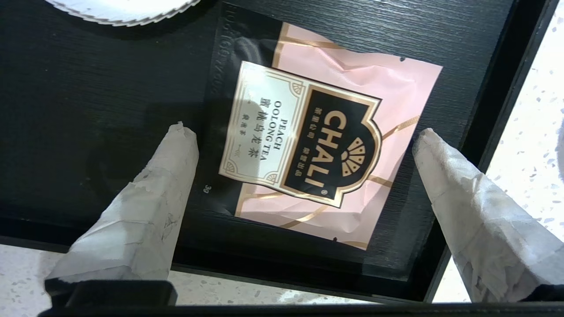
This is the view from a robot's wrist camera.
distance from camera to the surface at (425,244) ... 14.4 cm.
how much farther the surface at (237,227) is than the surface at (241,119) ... 2.1 cm.
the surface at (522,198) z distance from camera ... 14.3 cm.
